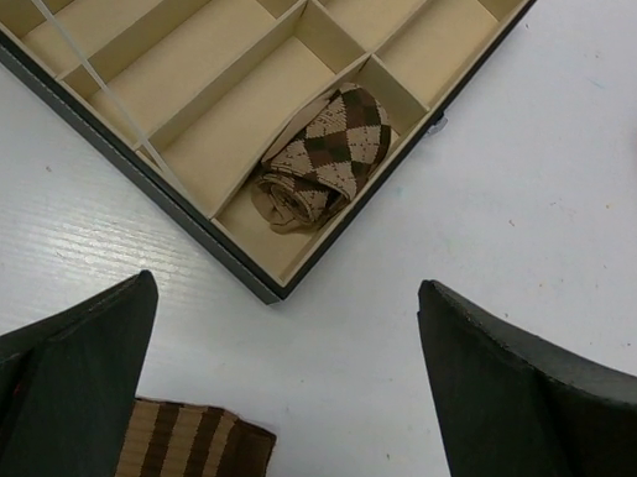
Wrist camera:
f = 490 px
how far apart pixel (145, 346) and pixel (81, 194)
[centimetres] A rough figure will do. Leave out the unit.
20
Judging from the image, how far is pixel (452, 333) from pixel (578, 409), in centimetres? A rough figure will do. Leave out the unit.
5
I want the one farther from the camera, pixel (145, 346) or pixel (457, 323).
pixel (145, 346)
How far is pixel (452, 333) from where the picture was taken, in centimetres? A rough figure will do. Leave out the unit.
12
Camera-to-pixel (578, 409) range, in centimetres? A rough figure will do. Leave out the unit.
6
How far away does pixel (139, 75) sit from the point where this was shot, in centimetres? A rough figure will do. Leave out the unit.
32
